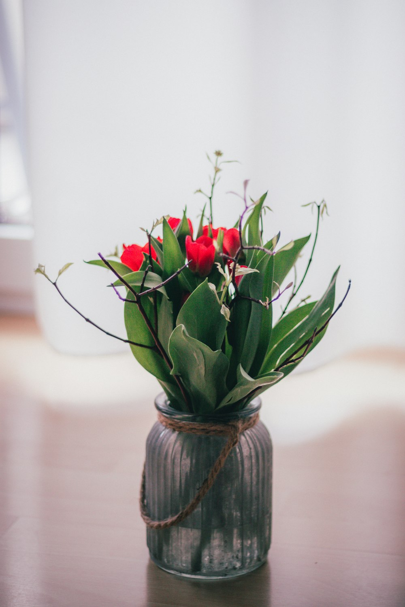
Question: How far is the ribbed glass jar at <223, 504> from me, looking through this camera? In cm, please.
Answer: 88.2cm

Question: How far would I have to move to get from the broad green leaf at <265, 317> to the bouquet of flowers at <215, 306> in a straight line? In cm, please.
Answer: 5.4cm

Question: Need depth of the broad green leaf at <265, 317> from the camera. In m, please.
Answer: 0.874m

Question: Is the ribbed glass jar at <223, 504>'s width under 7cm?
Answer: no

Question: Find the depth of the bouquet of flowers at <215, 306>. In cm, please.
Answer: 84.0cm

